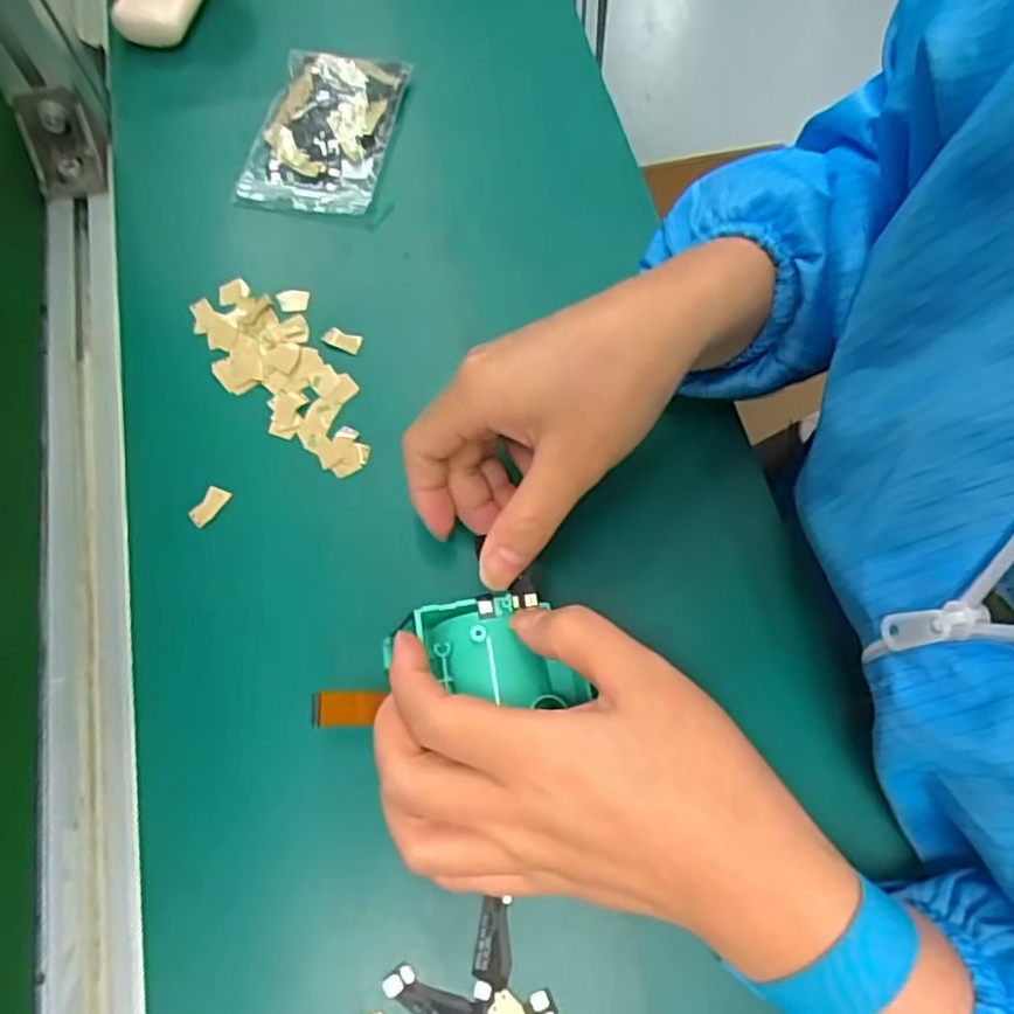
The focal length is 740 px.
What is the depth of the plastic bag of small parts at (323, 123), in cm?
42.7
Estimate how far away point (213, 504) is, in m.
0.348
